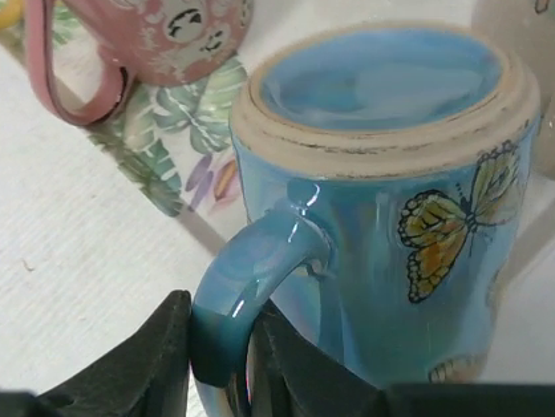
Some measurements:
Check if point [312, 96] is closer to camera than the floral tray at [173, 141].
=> yes
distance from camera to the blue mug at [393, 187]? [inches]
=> 5.1 inches
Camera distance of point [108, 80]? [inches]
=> 10.6 inches
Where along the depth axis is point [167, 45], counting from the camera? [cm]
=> 24.6 centimetres
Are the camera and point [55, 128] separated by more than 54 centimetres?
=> no
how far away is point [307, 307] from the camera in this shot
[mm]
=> 147 millimetres
